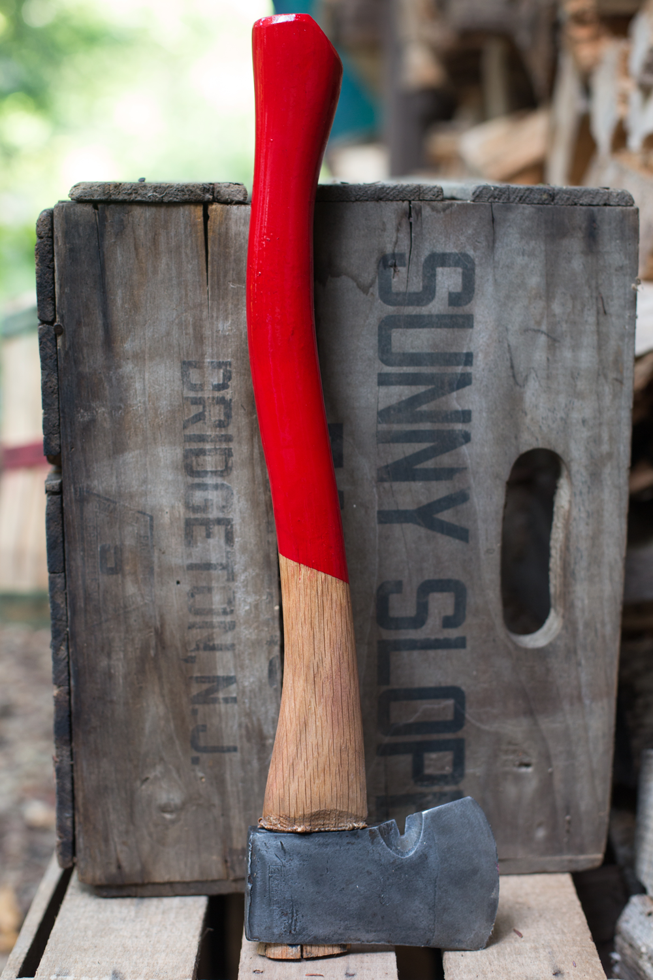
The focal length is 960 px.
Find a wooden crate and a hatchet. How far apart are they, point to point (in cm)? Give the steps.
Wooden crate: pixel (401, 513), depth ≈ 48.1 cm
Hatchet: pixel (320, 658), depth ≈ 43.8 cm
Difference in the image plane ≈ 7.7 cm
Depth difference = 48.1 - 43.8 = 4.3 cm
Straight-line distance = sqrt(difference in the image plane^2 + depth difference^2) = sqrt(7.7^2 + 4.3^2) = 8.8 cm
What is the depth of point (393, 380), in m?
0.47
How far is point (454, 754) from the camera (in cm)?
49.6
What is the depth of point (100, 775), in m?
0.48
